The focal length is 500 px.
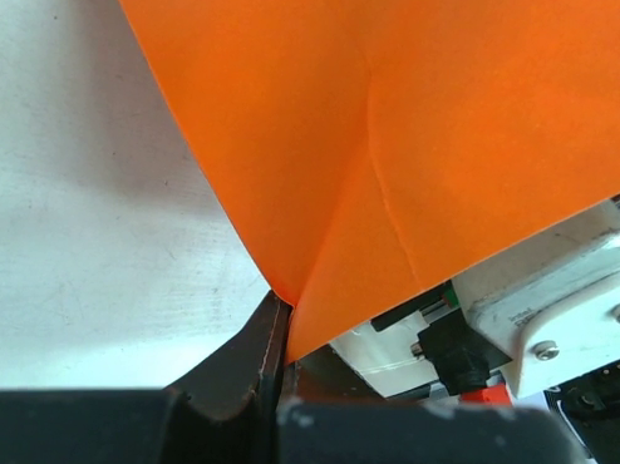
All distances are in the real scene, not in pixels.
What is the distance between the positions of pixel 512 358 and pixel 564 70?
0.065 m

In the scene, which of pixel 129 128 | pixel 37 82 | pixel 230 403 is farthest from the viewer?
pixel 129 128

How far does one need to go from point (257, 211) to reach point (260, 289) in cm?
24.4

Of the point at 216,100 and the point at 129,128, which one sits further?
the point at 129,128

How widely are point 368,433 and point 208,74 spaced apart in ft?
0.422

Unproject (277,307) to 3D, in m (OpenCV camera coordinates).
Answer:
(-0.008, 0.019, 0.124)

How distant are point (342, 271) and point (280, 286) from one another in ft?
0.082

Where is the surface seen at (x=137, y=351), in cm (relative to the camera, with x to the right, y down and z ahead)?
(-10.7, 7.4, 30.1)

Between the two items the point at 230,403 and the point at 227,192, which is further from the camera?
the point at 227,192

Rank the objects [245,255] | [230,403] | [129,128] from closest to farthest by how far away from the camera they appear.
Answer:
[230,403], [129,128], [245,255]

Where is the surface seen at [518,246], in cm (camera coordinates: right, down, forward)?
(4.9, 0.3, 11.5)

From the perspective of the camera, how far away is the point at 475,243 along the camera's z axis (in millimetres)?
97

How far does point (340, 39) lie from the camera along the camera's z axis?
0.128 m

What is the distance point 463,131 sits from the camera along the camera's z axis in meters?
0.102

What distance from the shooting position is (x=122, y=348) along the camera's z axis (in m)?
0.293

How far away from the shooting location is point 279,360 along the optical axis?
0.091 metres

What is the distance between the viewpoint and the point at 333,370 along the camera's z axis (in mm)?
86

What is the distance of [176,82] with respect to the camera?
145 mm

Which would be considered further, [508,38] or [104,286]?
[104,286]

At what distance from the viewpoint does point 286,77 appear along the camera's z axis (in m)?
0.133

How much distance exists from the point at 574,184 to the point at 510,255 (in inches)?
1.07

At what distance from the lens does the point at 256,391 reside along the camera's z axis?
0.242 feet

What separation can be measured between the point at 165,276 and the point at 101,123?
0.099 m
